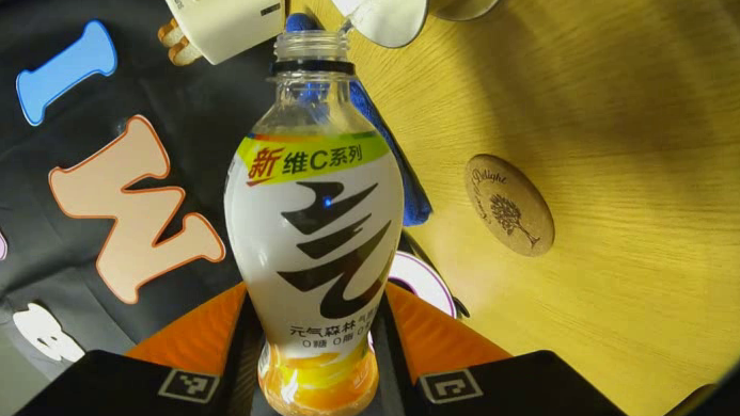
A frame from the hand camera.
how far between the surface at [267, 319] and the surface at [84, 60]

About 844 millimeters.

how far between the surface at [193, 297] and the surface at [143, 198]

About 290 millimeters.

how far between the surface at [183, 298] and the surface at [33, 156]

About 563 millimeters.

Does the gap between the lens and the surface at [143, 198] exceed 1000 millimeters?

No.

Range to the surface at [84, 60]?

About 511 millimeters.

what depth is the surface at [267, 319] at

About 108 millimeters.

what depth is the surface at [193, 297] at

About 718 millimeters.

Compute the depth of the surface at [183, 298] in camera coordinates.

About 713 millimeters.

